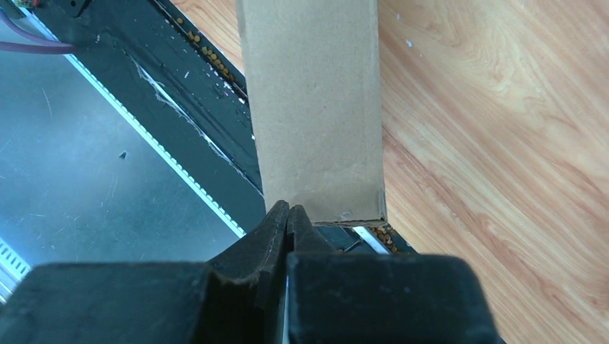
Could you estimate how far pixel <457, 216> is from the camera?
320 mm.
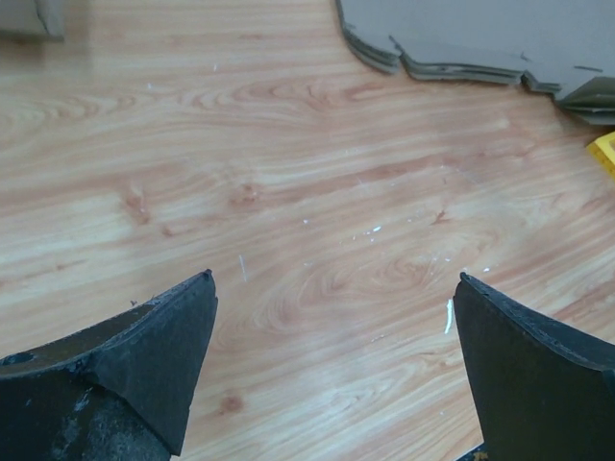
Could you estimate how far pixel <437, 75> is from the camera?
470 mm.
